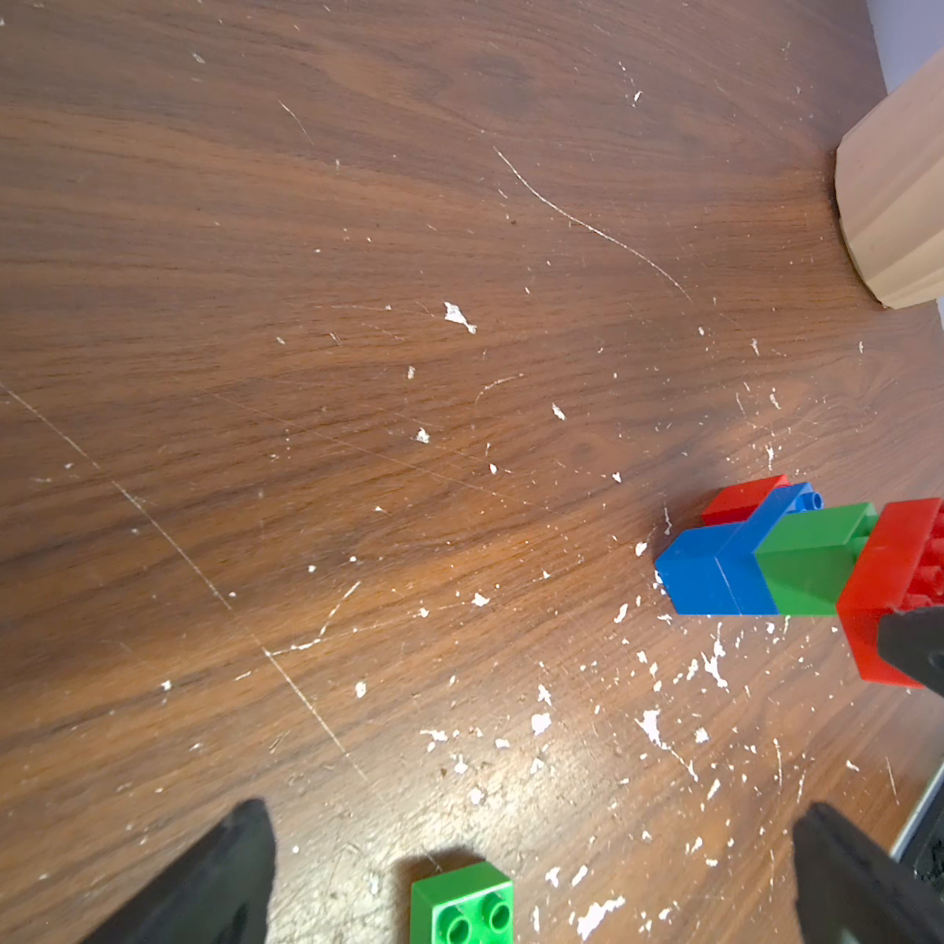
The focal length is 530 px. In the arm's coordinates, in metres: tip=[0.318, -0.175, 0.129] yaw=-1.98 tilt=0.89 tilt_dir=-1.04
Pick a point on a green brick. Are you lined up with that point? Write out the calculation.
Green brick: at (461, 902)
Spot straight below the gripper: (342, 714)
Offset right in the image ~ 0.039 m
Offset up in the image ~ -0.058 m
Image right, in the arm's axes = (cos(yaw), sin(yaw)) = (cos(-1.98), sin(-1.98)) = (-0.398, -0.917)
Image up, in the arm's axes = (-sin(yaw), cos(yaw)) = (0.917, -0.398)
Move = offset right * image right + offset up * image up = 0.039 * (-0.398, -0.917) + (-0.058) * (0.917, -0.398) = (-0.069, -0.013) m
Target = tip + move = (0.318, -0.175) + (-0.069, -0.013) = (0.249, -0.188) m
Distance to move = sqrt((-0.069)**2 + (-0.013)**2) = 0.070 m
Lined up (within 0.02 m)? 0.070 >= 0.02, so no
